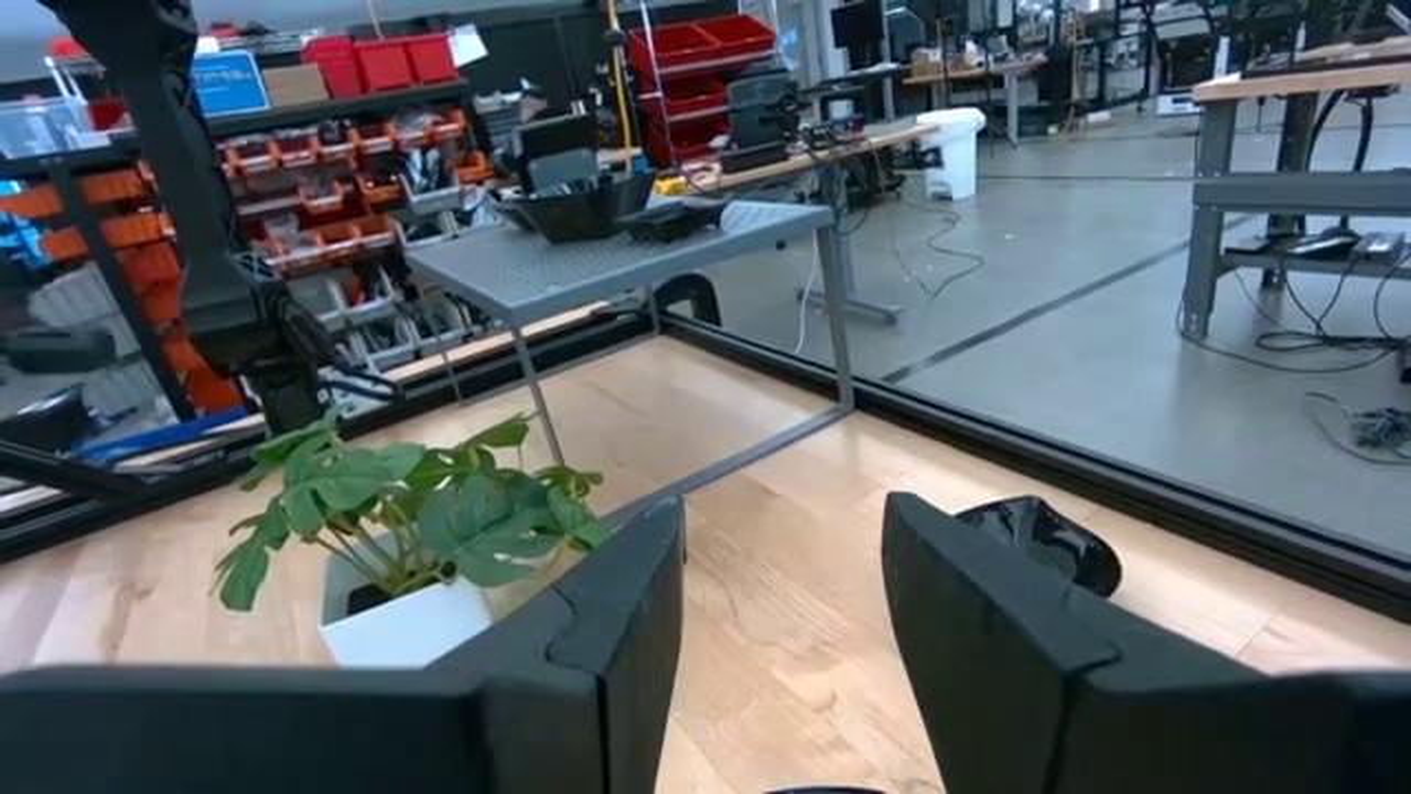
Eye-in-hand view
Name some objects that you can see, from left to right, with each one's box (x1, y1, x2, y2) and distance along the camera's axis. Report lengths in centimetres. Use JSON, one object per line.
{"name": "green potted plant", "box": [216, 412, 608, 666], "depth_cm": 32.2}
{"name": "cardboard box", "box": [262, 64, 328, 108], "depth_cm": 184.5}
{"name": "red plastic bin", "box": [355, 37, 414, 93], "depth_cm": 195.8}
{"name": "red plastic bin", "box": [401, 33, 459, 84], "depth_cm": 202.6}
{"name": "black plastic bowl", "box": [511, 170, 655, 243], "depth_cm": 51.6}
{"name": "black monitor", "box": [514, 115, 597, 194], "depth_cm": 220.3}
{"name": "red plastic bin", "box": [628, 24, 721, 82], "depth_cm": 463.2}
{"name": "red plastic bin", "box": [644, 75, 728, 121], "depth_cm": 468.9}
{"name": "red plastic bin", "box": [646, 119, 730, 168], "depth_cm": 468.3}
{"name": "wooden workbench", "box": [688, 119, 939, 194], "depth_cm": 253.0}
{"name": "red plastic bin", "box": [694, 13, 776, 57], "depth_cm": 483.2}
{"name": "black monitor", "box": [728, 71, 796, 150], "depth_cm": 335.0}
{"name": "wooden workbench", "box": [904, 55, 1047, 146], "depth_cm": 548.3}
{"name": "black computer mouse", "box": [955, 496, 1122, 598], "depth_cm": 33.7}

